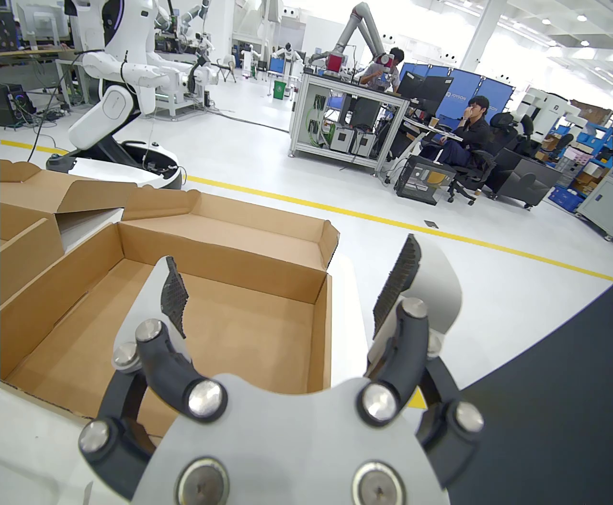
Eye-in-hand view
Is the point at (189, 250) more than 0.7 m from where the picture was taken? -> no
